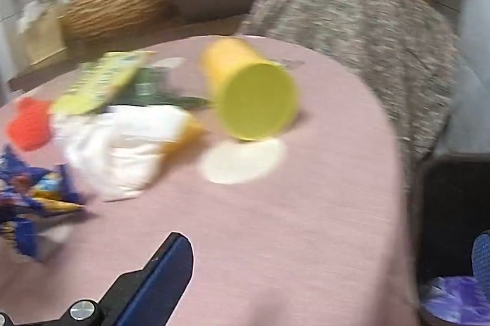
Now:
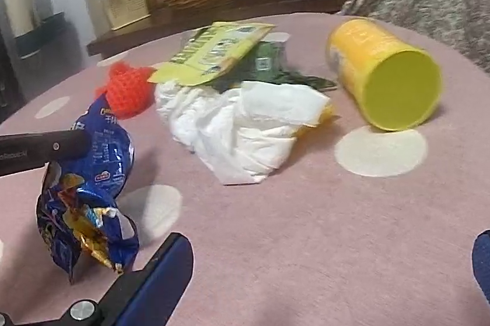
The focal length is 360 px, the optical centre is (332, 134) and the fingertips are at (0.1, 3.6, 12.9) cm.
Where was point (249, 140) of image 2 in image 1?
[120, 158]
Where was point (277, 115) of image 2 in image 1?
[141, 134]
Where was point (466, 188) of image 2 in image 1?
[314, 187]
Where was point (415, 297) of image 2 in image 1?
[255, 289]
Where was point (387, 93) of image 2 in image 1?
[242, 106]
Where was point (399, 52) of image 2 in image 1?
[251, 66]
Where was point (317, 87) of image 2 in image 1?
[187, 106]
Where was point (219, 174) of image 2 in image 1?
[101, 192]
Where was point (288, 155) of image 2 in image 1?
[158, 170]
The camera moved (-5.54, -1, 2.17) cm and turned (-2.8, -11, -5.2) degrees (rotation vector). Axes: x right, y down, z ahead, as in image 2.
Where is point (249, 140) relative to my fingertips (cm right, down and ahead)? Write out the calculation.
In image 1: (120, 158)
Lens distortion: too large to triangulate
Depth: about 24.7 cm
Right of the camera = (x - centre x) * depth / focal length = (249 - 332) * 24.7 / 360 = -5.7 cm
Down from the camera = (y - centre y) * depth / focal length = (140 - 134) * 24.7 / 360 = 0.4 cm
From the fingertips = (right, down, depth) - fingertips = (-5.7, 0.4, 24.7) - (0.1, 3.6, 12.9) = (-5.8, -3.2, 11.8) cm
Between the fingers? no
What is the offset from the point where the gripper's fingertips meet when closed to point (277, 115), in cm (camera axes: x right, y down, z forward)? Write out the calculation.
In image 1: (141, 134)
Lens distortion: too large to triangulate
Depth: about 24.8 cm
Right of the camera = (x - centre x) * depth / focal length = (277 - 332) * 24.8 / 360 = -3.8 cm
Down from the camera = (y - centre y) * depth / focal length = (115 - 134) * 24.8 / 360 = -1.3 cm
From the fingertips = (right, down, depth) - fingertips = (-3.8, -1.3, 24.8) - (0.1, 3.6, 12.9) = (-3.9, -4.9, 11.9) cm
Between the fingers? no
